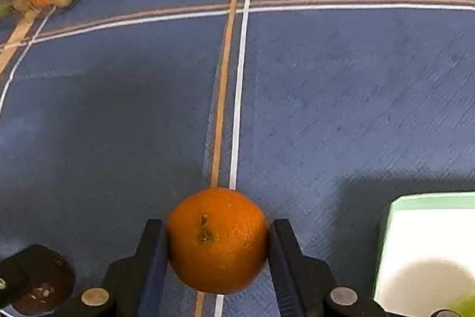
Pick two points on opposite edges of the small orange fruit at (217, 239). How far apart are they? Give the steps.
True size: about 3.8 cm
Endpoints: (217, 187), (217, 293)
Size in the image = 293 - 187 = 106 px
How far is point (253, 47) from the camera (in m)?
0.217
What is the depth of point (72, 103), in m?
0.238
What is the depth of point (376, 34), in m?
0.198
